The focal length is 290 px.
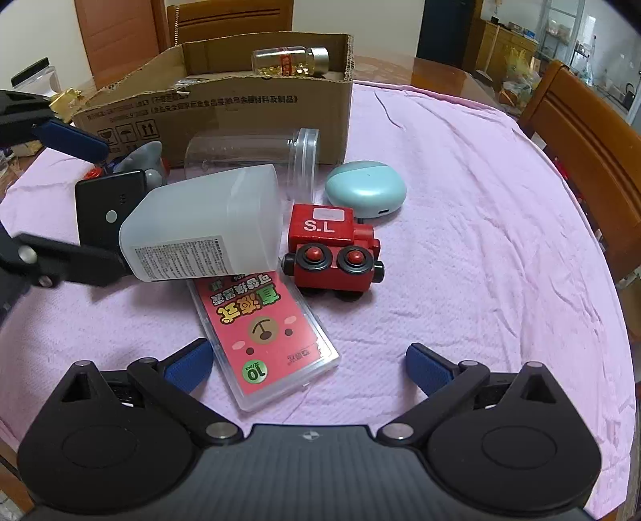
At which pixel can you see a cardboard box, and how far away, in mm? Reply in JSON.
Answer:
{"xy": [224, 108], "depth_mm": 186}

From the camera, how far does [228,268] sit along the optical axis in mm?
141

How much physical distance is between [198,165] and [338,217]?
0.10m

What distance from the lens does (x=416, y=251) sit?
0.19 m

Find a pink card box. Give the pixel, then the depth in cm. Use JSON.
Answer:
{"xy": [265, 337], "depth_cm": 14.4}

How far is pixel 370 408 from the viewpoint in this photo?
0.13 m

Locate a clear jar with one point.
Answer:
[248, 156]

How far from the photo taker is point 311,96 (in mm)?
177

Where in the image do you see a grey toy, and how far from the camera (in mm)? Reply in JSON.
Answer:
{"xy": [142, 158], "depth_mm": 170}

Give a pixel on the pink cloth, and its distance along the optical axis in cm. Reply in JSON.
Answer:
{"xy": [481, 225], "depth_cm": 20.2}

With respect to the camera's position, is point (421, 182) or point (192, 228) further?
point (421, 182)

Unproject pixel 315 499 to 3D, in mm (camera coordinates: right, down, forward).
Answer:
(1, 36, 38)

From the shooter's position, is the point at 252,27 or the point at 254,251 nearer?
the point at 254,251

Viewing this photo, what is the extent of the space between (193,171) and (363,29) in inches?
80.56

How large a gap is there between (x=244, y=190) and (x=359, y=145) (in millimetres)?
162

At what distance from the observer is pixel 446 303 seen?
0.547 feet

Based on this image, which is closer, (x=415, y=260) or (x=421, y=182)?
(x=415, y=260)

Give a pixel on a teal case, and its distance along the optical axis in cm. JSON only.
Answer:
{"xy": [365, 188], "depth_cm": 19.1}

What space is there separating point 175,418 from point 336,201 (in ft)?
0.54

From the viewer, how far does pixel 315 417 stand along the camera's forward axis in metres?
0.13

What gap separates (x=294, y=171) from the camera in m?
0.18

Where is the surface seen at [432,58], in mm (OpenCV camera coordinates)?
(1511, -2677, 2733)

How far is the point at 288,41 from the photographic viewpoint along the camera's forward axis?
0.32m
